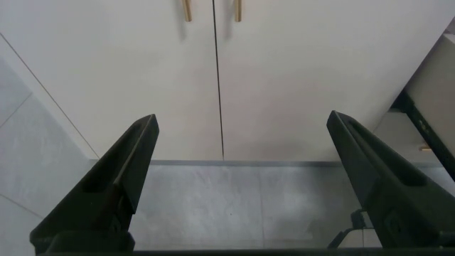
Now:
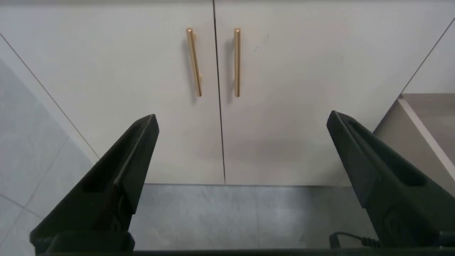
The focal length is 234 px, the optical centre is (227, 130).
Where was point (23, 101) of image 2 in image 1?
out of view
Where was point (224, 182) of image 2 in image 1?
[222, 158]
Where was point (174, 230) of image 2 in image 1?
[165, 214]
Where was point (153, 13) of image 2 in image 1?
out of view
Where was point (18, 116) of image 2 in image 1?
out of view
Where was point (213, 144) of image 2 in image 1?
[208, 98]
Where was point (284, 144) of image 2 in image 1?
[295, 97]
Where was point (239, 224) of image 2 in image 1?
[240, 207]
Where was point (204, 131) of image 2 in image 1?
[196, 78]
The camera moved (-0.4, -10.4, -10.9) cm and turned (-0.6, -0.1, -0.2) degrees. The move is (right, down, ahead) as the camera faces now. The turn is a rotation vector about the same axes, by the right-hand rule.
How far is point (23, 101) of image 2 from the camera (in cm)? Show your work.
In image 1: out of view, so can't triangulate
Estimated depth ≈ 48.8 cm
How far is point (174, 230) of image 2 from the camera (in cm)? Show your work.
In image 1: (165, 214)
Lens distortion: small
Without the rotation = (165, 214) rotated by (0.6, 0.1, 0.2) degrees = (165, 211)
Shift in y = 211 - 230 = -19 px
Pixels from centre = 211 - 130 = 81 px
Depth = (focal length · move down - pixels from centre · move ahead) / shift = (234 · (-10.4) - 81 · (-10.9)) / (-19) = (-2433.6 - (-882.9)) / (-19) = -1550.7 / (-19) = 81.6 cm
